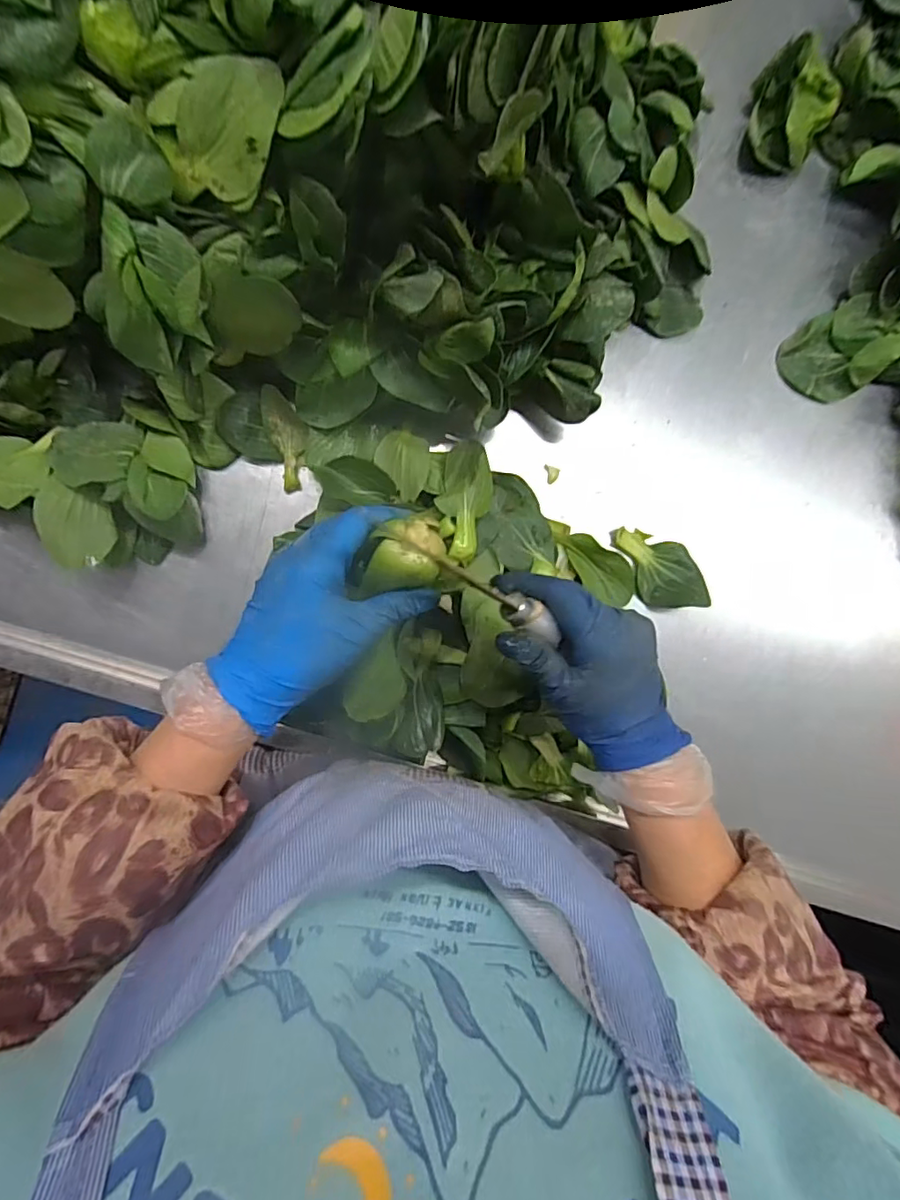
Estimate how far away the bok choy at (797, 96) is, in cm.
44.5
